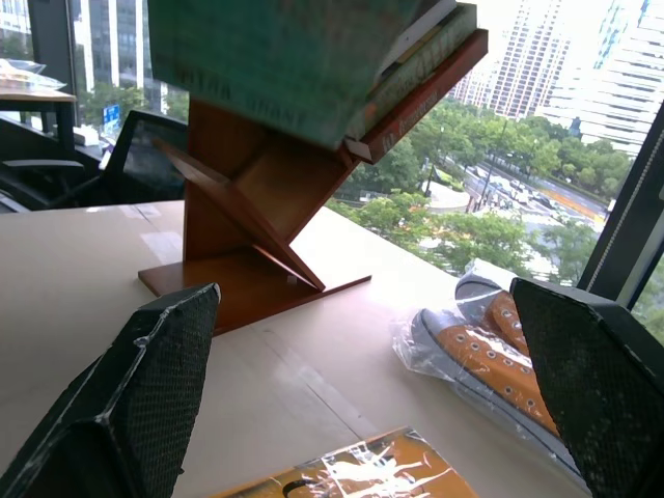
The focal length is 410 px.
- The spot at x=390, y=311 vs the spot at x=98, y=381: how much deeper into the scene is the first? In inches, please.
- Depth difference is 18.6 inches.
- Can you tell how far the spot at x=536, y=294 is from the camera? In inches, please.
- 3.6 inches or so.
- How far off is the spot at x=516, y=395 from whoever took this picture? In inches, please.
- About 14.2 inches.
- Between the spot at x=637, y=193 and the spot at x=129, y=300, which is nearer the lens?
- The spot at x=129, y=300 is nearer the lens.
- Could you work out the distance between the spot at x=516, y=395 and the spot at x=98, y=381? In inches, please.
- About 14.9 inches.
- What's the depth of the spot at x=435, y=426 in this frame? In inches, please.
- 14.4 inches, roughly.
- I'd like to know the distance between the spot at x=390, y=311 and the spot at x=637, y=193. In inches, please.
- It's about 16.4 inches.
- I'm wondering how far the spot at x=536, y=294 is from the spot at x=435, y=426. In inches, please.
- About 12.5 inches, straight-line.
